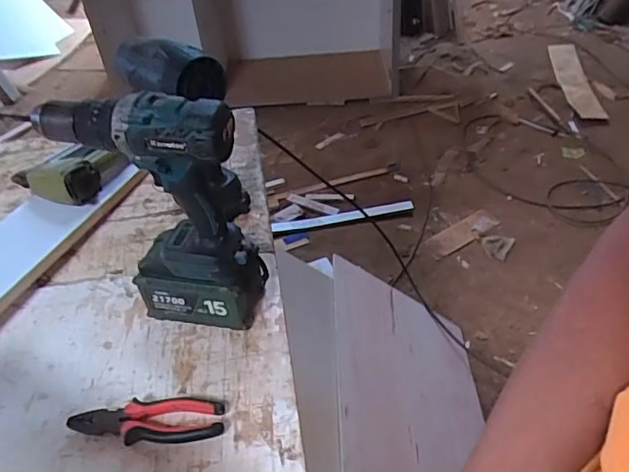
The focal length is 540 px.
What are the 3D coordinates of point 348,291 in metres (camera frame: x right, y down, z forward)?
(0.081, 0.133, 1.275)

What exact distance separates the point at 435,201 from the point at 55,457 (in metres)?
1.712

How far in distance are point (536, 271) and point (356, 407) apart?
3.218ft

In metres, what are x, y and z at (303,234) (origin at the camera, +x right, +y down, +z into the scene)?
(-0.038, -0.005, 1.967)

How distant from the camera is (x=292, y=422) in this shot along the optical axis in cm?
55.8

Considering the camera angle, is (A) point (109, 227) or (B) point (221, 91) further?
(A) point (109, 227)

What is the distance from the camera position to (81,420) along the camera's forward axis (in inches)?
22.27

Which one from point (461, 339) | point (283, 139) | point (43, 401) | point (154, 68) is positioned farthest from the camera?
point (283, 139)

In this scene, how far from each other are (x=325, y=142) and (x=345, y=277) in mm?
1216

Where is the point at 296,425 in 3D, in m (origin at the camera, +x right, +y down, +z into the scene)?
(-0.019, 0.198, 0.556)

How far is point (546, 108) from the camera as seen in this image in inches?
99.94

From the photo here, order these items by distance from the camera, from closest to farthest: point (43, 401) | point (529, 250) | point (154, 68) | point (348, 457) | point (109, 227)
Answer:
1. point (43, 401)
2. point (154, 68)
3. point (109, 227)
4. point (348, 457)
5. point (529, 250)

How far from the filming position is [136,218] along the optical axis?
2.759 ft

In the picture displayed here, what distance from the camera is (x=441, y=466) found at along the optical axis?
107.5 centimetres

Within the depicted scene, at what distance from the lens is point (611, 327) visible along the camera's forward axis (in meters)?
0.339

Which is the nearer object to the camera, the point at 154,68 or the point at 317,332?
the point at 154,68

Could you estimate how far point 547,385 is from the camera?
35.4 cm

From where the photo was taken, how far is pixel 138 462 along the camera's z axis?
0.533 m

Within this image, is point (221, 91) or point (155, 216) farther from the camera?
point (155, 216)

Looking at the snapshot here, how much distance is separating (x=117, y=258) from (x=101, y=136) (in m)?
0.297

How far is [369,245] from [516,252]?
514mm

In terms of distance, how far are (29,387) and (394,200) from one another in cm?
160.7

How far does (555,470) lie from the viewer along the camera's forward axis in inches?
13.05
